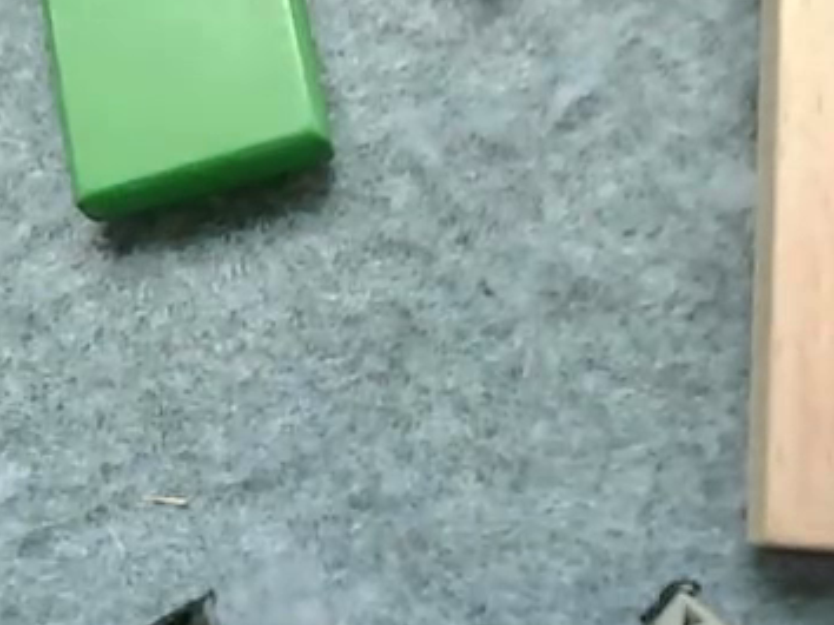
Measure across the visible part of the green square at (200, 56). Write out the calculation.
Actual size: about 3.5 cm
Edge pixels: (57, 88), (310, 32)
Apparent size = sqrt((310 - 57)^2 + (88 - 32)^2) = 259 px
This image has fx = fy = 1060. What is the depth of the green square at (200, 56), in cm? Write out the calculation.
Depth = focal length * actual size / apparent size = 1060 * 3.5 / 259 = 14.3 cm
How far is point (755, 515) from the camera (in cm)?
12.4
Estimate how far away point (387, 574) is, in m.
0.137
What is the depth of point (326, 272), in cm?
14.3
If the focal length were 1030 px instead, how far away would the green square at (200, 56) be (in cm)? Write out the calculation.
Depth = focal length * actual size / apparent size = 1030 * 3.5 / 259 = 13.9 cm
